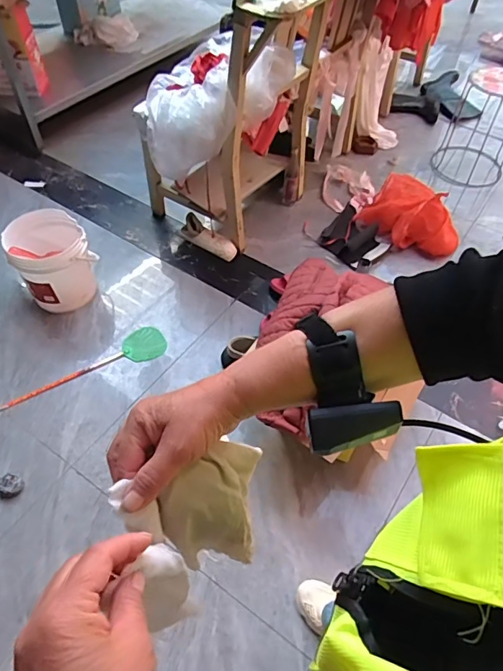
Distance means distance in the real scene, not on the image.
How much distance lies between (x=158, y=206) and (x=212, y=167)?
48.6cm

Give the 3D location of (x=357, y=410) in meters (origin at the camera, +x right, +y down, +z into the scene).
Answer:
(0.077, 0.055, 0.341)

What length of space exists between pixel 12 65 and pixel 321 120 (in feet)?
4.51

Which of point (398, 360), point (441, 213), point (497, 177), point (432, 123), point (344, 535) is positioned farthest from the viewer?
point (432, 123)

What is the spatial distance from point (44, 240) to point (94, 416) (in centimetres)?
63.5

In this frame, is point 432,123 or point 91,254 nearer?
point 91,254

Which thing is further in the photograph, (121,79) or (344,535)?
(121,79)

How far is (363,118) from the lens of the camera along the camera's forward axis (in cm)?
229.3

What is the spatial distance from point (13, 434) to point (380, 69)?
2.13 meters

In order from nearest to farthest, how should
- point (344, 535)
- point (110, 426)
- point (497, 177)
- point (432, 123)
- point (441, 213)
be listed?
point (344, 535) < point (110, 426) < point (441, 213) < point (497, 177) < point (432, 123)

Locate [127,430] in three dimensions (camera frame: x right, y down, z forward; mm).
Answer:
(-92, 70, 344)

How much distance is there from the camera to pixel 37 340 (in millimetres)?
1576

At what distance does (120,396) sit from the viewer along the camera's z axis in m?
1.46

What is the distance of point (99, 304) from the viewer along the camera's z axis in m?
1.66

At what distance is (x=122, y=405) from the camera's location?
143.7cm

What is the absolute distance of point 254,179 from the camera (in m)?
1.94

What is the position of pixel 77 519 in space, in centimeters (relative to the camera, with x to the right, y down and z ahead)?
(-46.2, 48.9, 122.5)

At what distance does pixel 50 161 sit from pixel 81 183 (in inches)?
8.84

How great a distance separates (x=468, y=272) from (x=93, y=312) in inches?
58.75

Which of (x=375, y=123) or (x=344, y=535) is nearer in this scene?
(x=344, y=535)

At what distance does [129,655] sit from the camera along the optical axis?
0.24 meters

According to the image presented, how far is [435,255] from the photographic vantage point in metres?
1.92

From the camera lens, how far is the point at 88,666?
22.1 cm
